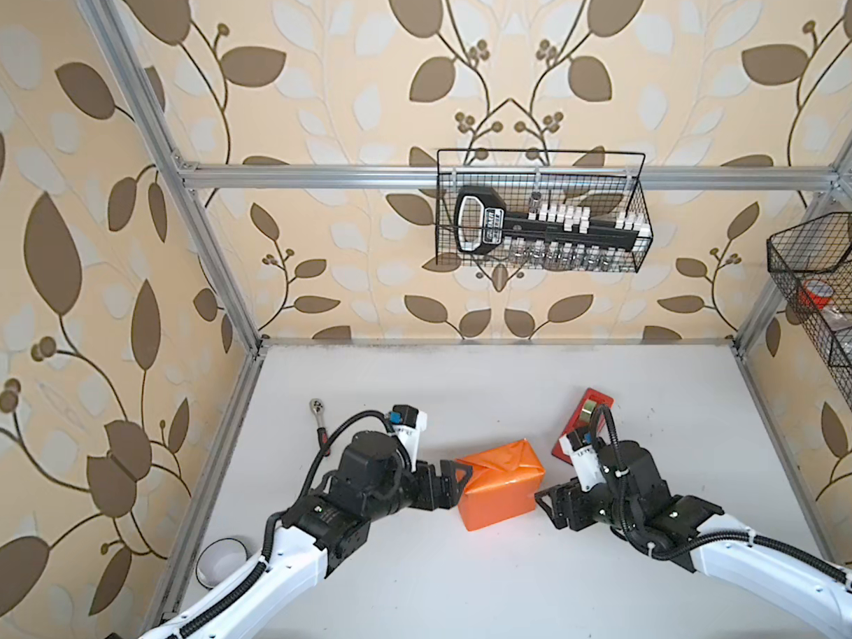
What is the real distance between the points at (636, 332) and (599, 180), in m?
0.42
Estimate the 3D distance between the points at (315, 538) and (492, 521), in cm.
43.5
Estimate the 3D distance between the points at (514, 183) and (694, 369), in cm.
60.5
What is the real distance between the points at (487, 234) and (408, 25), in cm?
32.2
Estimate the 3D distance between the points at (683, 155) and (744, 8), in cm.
21.6
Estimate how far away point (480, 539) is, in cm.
92.2
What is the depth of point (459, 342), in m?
1.26
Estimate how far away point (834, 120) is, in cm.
87.3
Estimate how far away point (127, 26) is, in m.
0.78
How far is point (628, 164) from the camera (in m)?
0.92
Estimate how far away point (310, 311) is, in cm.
120.9
